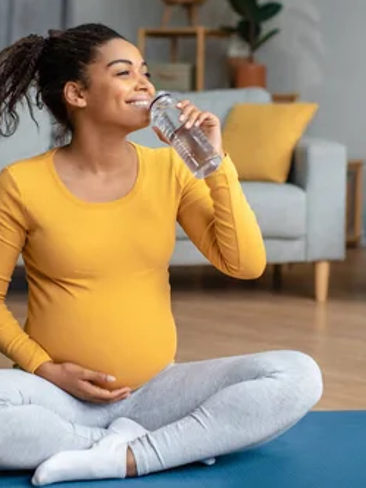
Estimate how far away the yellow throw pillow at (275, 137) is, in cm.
440.2
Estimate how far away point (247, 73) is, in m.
5.86
